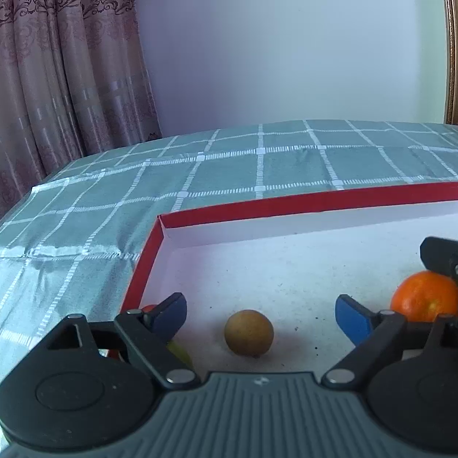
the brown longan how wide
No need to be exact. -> 3 cm
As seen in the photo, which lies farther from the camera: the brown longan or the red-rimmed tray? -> The red-rimmed tray
